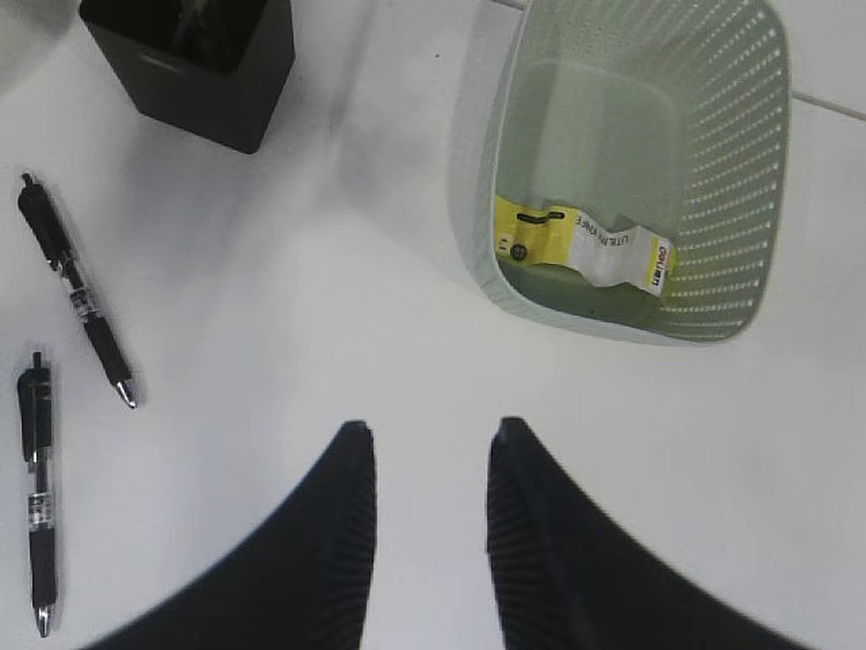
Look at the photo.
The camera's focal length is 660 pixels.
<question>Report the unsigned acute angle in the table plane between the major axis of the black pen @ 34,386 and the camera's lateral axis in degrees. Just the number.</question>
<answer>82</answer>
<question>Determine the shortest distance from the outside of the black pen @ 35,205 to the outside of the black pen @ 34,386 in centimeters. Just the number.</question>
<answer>2.5</answer>
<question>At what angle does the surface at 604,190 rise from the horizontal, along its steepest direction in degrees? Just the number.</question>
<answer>3</answer>
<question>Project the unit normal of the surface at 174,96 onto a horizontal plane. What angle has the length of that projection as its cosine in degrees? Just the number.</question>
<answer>0</answer>
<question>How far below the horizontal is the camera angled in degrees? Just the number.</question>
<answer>79</answer>
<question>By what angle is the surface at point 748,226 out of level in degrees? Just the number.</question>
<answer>88</answer>
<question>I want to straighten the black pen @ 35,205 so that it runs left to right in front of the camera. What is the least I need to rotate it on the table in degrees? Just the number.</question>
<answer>61</answer>
